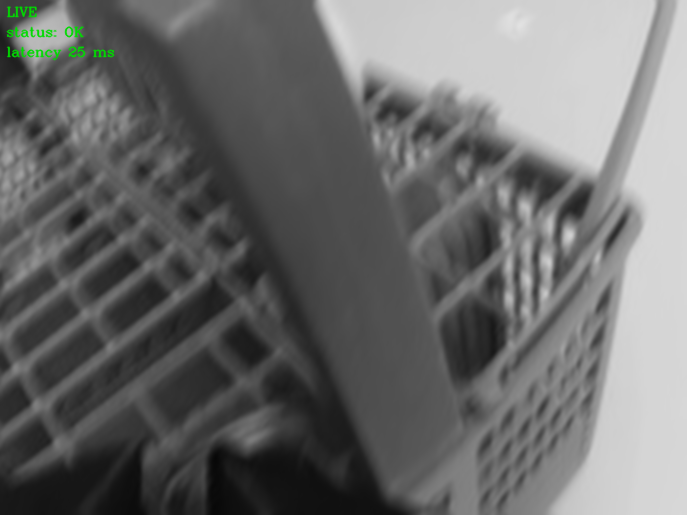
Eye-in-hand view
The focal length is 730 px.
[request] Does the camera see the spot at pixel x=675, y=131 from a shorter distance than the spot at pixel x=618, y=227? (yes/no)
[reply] No.
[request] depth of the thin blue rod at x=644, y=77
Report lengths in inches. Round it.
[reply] Roughly 5 inches.
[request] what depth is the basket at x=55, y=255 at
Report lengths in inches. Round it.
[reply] Roughly 7 inches.
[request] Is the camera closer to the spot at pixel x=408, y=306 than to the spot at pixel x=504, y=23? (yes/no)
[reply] Yes.
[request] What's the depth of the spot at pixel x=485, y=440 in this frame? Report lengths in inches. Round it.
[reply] Roughly 5 inches.
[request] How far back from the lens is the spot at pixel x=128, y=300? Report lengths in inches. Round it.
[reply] Roughly 6 inches.
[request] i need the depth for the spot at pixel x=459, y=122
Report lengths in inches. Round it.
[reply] Roughly 7 inches.
